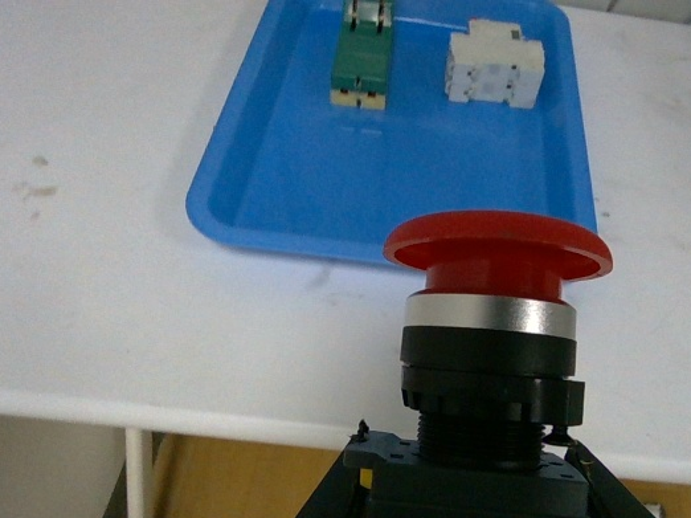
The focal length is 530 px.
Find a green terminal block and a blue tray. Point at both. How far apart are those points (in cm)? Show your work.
Green terminal block: pixel (364, 49), depth ~ 41.8 cm
Blue tray: pixel (302, 175), depth ~ 38.6 cm
Difference in the image plane ~ 11.8 cm
Depth difference = 41.8 - 38.6 = 3.2 cm
Total distance = sqrt(difference in the image plane**2 + depth difference**2) = sqrt(11.8**2 + 3.2**2) = 12.2 cm
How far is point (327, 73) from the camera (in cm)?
44.3
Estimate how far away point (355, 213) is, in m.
0.373
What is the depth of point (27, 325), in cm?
31.0
